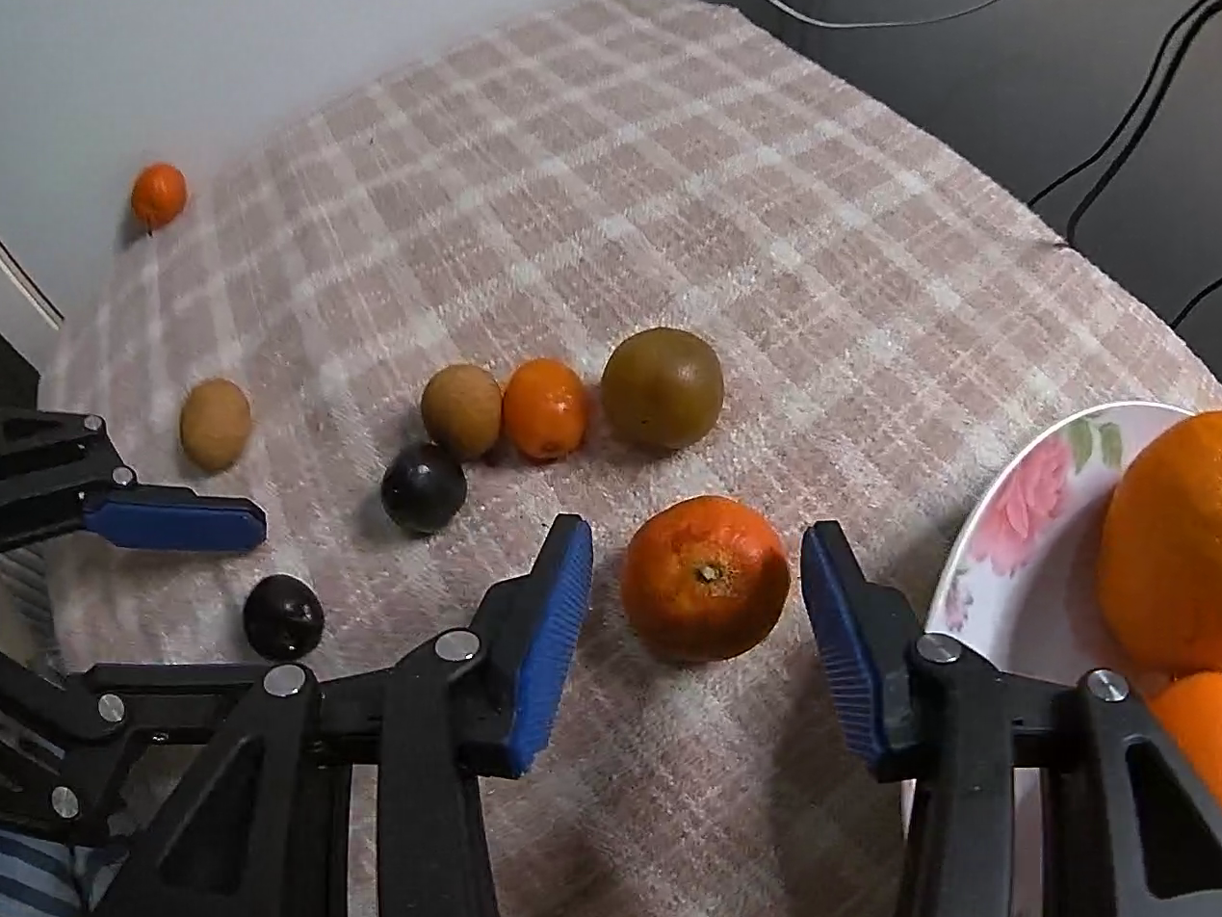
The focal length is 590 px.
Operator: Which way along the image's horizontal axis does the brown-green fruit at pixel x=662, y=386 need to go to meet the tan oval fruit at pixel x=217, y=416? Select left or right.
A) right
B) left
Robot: B) left
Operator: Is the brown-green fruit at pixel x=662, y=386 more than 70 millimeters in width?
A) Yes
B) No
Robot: B) No
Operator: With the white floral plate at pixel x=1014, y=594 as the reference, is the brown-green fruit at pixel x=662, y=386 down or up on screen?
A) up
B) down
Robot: A) up
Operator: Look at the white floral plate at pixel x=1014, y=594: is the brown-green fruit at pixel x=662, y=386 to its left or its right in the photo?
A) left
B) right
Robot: A) left
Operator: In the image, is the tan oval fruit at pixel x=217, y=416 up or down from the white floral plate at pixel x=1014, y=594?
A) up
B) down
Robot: A) up
